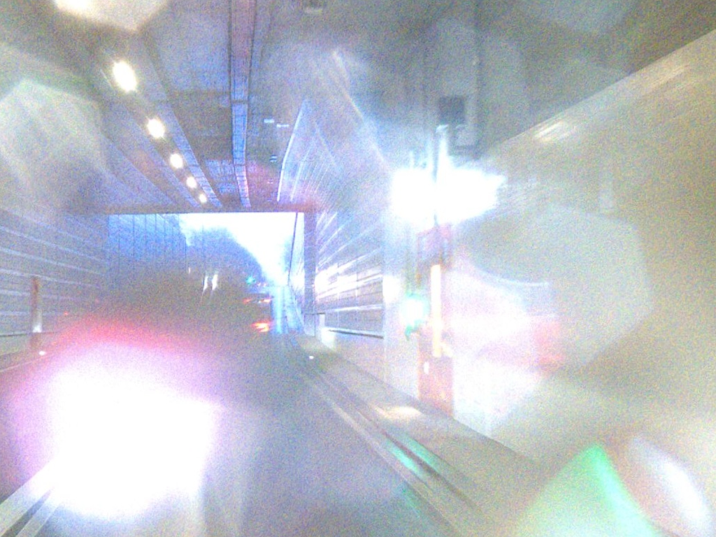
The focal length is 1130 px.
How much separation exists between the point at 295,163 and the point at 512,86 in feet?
67.1

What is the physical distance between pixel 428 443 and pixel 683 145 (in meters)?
5.25

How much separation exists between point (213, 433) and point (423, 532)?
17.9 feet

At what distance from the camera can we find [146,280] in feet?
197

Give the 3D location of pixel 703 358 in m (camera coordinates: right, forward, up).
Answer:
(2.15, 7.25, -0.54)

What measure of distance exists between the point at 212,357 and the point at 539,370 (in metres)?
14.5

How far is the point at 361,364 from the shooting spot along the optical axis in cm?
2489

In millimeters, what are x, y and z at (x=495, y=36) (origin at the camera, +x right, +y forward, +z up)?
(1439, 12144, 2342)

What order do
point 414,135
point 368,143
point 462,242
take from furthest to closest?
point 368,143 > point 414,135 > point 462,242

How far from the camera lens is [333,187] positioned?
32977 mm

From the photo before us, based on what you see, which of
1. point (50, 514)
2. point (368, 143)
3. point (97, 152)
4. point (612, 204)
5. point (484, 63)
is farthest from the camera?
point (97, 152)

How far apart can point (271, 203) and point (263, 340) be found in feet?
72.1

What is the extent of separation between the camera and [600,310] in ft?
29.9

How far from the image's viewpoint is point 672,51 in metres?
7.62

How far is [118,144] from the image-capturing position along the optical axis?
2672cm

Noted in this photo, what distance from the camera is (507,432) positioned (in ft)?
39.7

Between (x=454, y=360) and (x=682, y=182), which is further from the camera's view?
(x=454, y=360)

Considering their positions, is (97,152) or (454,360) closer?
(454,360)

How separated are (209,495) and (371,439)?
3.78 meters

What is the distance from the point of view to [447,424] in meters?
13.3

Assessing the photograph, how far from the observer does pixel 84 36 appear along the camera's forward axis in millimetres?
15703

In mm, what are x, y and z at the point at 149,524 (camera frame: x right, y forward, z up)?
(-1401, 7507, -1647)

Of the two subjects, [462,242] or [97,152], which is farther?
[97,152]
